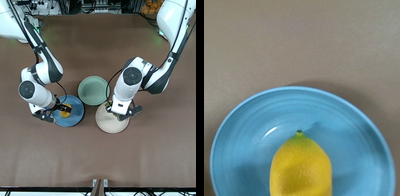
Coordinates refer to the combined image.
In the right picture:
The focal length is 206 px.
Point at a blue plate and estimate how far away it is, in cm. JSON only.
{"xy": [356, 136], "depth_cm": 21.2}
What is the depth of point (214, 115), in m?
0.25
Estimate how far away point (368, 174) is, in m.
0.22
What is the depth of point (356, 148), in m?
0.22
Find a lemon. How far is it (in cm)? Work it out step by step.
Position in the image: (301, 179)
Endpoints: (269, 177), (332, 177)
Size in pixels = 332 - 269 = 63 px
True size ≈ 5.8 cm
Depth = focal length * true size / size in pixels = 206 * 5.8 / 63 = 19.0 cm
